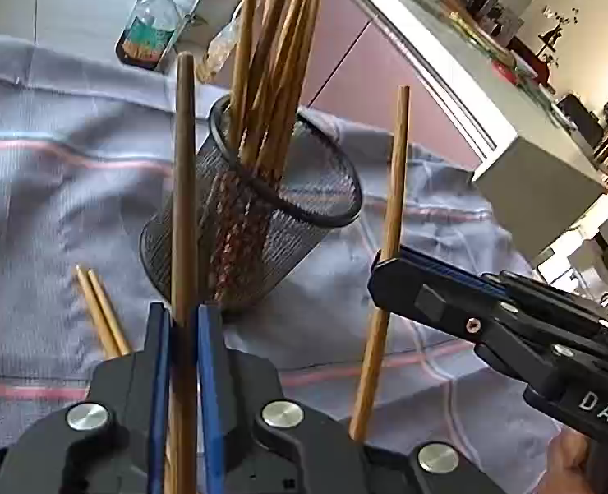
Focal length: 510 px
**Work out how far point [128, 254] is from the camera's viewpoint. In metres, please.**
Around 0.275 metres

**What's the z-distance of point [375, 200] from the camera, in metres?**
Around 0.479 metres

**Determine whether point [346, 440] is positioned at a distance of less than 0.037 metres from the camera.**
No

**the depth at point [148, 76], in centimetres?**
Around 38.5 centimetres

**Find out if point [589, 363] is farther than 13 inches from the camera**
No

